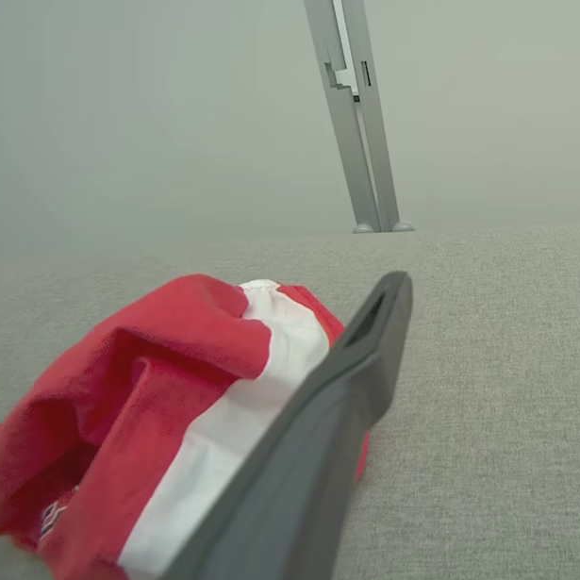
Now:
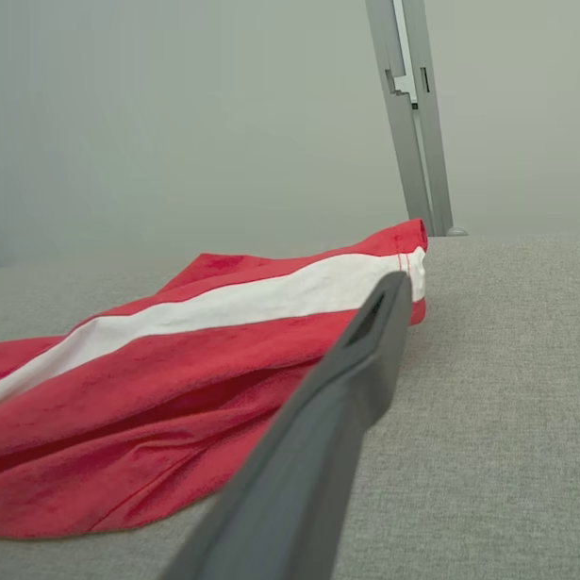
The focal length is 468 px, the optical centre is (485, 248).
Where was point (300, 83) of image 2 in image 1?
[237, 76]
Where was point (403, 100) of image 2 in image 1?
[344, 93]
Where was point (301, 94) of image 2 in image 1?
[238, 87]
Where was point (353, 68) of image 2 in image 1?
[292, 61]
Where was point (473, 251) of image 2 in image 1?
[409, 247]
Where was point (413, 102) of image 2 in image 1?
[354, 95]
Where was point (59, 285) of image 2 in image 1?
out of view
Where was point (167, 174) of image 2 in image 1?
[98, 170]
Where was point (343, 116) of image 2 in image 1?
[283, 110]
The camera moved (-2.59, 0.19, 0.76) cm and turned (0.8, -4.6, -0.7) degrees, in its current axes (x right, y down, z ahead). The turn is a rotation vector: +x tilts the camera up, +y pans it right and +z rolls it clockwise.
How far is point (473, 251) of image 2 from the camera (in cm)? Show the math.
Same point in image 1: (409, 247)
Lens distortion: small
Corrected for the turn = (409, 247) rotated by (-0.8, 4.6, 0.7) degrees = (447, 253)
Disparity in x = 447 - 473 = -26 px
Pixels from centre = 447 - 485 = -38 px
Depth = (focal length · move right - pixels from centre · move ahead) / disparity = (468 · (-2.59) - (-38) · 0.76) / (-26) = (-1212.12 - (-28.88)) / (-26) = -1183.24 / (-26) = 45.5 cm
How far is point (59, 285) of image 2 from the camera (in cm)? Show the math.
Same point in image 1: out of view, so can't triangulate
Estimated depth ≈ 47.3 cm
